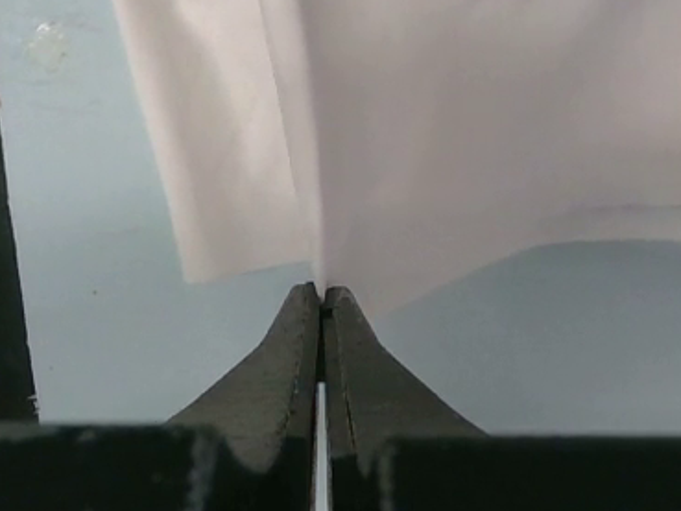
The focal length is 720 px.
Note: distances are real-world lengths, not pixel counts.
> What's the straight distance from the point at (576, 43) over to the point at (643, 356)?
About 8.8 centimeters, straight-line.
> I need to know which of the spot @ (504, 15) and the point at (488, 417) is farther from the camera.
I think the point at (488, 417).
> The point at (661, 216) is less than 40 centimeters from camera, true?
Yes
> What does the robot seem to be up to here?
It seems to be handling a piece of fabric, perhaps to fold or move it.
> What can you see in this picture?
A dark two-fingered gripper is at the edge of a pale pinkish fabric that lies partly folded on a light blue-grey surface.
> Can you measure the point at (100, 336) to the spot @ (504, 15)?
Just about 14.2 centimeters.
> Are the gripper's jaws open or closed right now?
Closed, or nearly so.
